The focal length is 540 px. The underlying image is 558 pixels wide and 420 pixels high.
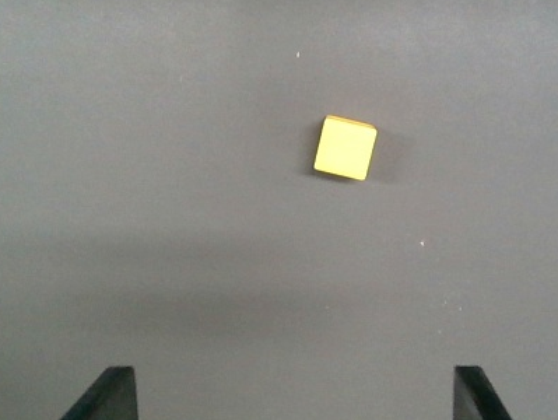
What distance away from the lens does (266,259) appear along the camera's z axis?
59.1 centimetres

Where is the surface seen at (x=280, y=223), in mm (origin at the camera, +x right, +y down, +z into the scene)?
(3, 14, 580)

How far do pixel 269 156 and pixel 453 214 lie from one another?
0.203 m

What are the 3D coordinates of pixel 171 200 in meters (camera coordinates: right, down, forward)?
(-0.114, -0.010, 0.588)

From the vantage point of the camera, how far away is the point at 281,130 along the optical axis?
0.559 m

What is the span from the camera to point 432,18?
0.519 metres

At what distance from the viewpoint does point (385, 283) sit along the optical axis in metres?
0.582

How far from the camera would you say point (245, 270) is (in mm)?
596

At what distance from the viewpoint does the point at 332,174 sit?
56.3 cm

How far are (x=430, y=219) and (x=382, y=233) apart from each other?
52 mm

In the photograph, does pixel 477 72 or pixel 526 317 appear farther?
pixel 526 317

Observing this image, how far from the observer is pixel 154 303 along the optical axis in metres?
0.615

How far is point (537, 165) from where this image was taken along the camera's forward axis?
538mm

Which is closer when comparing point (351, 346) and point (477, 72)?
point (477, 72)

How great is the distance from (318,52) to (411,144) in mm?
134

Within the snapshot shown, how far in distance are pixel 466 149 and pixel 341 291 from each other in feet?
0.660

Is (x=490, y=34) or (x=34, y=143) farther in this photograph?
(x=34, y=143)

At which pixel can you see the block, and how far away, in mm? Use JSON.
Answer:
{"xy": [346, 149], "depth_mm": 510}
